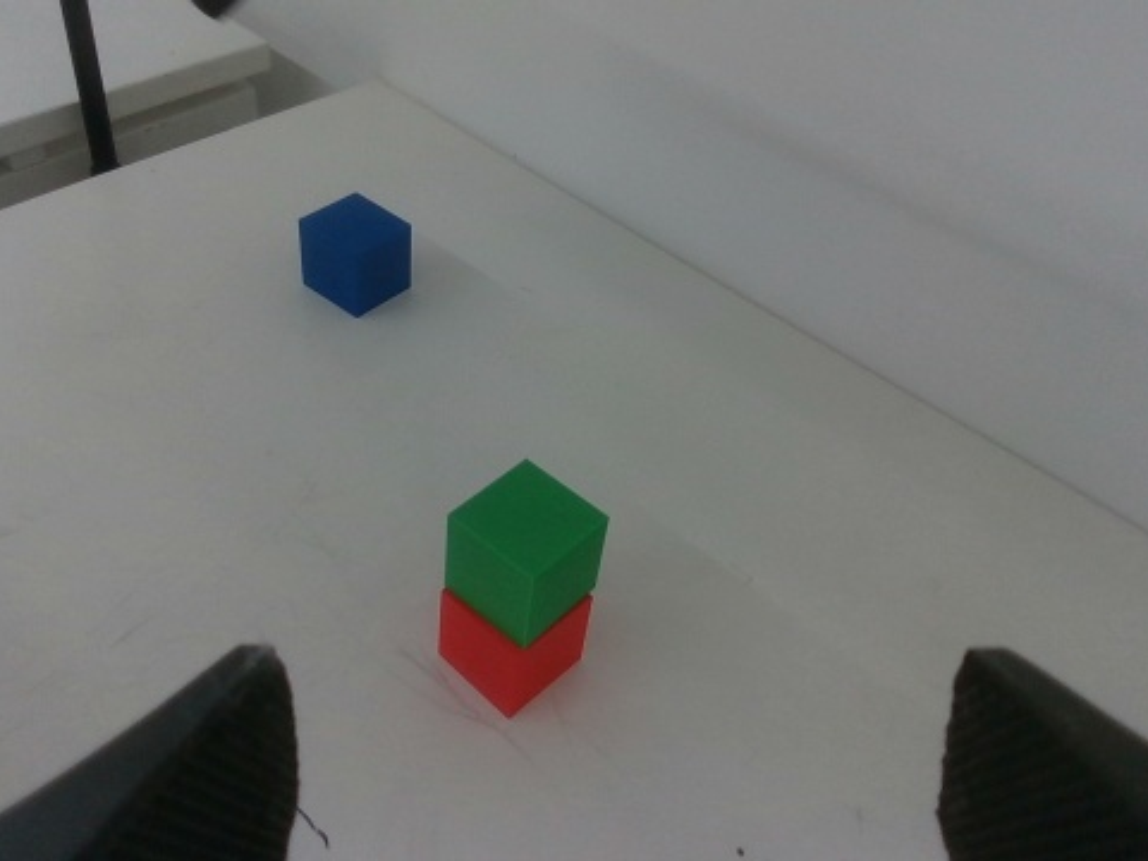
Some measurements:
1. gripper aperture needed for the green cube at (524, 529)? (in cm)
6.9 cm
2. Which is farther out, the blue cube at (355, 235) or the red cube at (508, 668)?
the blue cube
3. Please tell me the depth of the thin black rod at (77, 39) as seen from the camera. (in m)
0.755 m
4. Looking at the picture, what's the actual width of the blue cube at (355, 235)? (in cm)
6.7 cm
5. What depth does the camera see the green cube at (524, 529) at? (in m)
0.460 m
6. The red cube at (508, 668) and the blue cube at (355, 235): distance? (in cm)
31.1 cm
